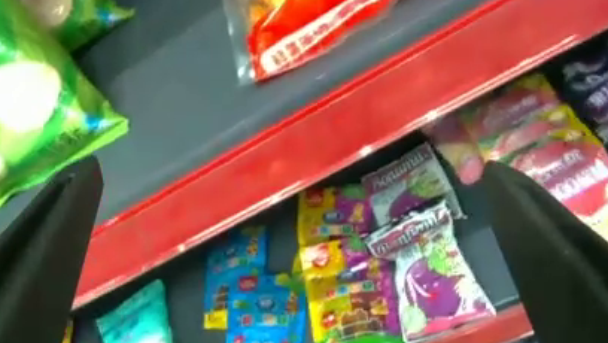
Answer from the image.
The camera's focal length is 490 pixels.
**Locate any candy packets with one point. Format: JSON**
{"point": [362, 279]}

